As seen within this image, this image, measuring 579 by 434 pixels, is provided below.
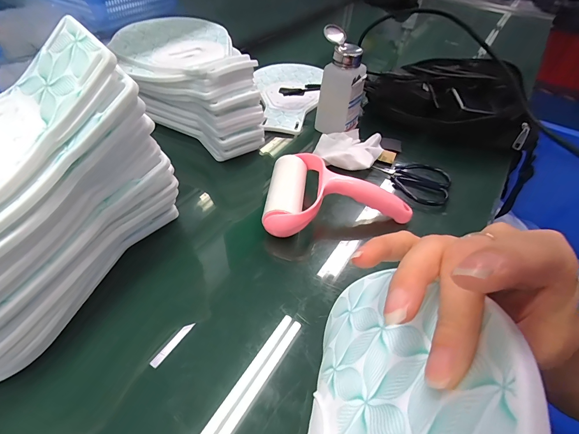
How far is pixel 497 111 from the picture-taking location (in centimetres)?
47.4

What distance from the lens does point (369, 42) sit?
1316mm

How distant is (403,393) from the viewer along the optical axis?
12.4 centimetres

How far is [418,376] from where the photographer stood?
0.123 m

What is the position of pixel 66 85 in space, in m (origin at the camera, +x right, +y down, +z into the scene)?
(-0.150, -0.089, 0.210)

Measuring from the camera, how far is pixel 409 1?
3.494 ft

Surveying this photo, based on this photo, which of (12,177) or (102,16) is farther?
(102,16)

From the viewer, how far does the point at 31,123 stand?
0.692 ft

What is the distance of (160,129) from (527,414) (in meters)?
0.551

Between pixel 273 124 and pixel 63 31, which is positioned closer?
pixel 63 31

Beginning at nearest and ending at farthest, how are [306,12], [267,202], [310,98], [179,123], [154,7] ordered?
[267,202] < [179,123] < [310,98] < [154,7] < [306,12]

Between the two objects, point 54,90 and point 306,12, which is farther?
point 306,12

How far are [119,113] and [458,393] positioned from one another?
0.249 metres

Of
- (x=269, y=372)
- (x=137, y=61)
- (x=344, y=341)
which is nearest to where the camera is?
(x=344, y=341)

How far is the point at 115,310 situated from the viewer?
0.337 metres

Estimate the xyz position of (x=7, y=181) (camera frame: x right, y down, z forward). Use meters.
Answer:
(-0.175, -0.022, 0.193)

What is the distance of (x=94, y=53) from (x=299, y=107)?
38.8cm

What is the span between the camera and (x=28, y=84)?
22.8cm

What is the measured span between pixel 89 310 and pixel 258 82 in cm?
49.3

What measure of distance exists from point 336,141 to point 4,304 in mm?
420

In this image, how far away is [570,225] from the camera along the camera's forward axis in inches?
30.67

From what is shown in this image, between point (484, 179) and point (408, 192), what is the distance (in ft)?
0.566

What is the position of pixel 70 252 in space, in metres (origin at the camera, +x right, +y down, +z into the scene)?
(-0.175, 0.029, 0.250)
